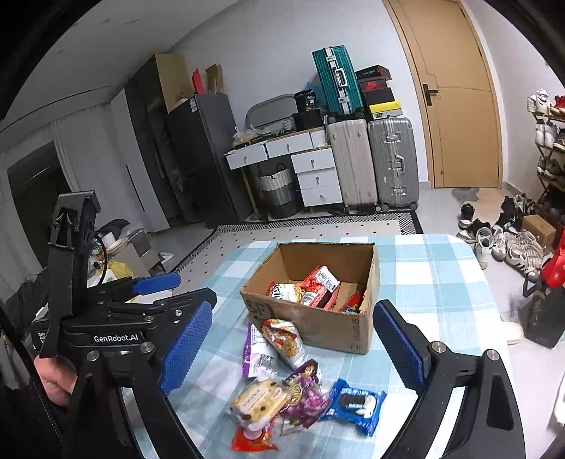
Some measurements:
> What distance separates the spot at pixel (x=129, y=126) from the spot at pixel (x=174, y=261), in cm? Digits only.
234.1
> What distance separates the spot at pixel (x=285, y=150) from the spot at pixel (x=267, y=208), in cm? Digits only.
71.9
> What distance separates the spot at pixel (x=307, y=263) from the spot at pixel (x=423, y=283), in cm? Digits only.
26.7
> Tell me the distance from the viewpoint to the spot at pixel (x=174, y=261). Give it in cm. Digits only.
213.0
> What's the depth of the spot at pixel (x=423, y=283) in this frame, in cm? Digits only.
40.7
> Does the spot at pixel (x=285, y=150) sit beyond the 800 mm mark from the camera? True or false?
true
